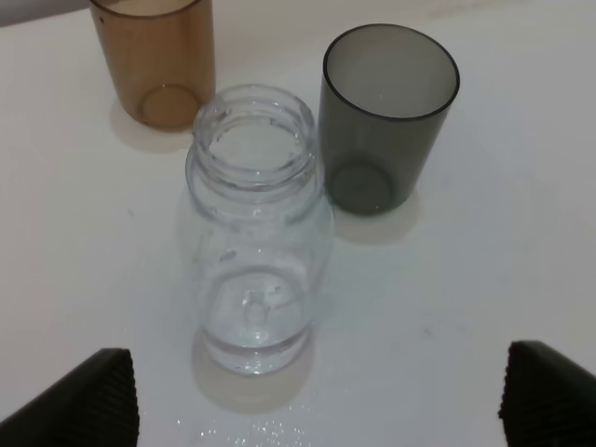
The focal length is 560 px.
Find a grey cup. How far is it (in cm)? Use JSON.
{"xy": [375, 69], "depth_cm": 33.2}
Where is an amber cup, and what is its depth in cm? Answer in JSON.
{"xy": [155, 41], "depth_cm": 33.4}
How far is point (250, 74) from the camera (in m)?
0.435
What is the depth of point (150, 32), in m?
0.328
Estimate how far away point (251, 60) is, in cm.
44.5
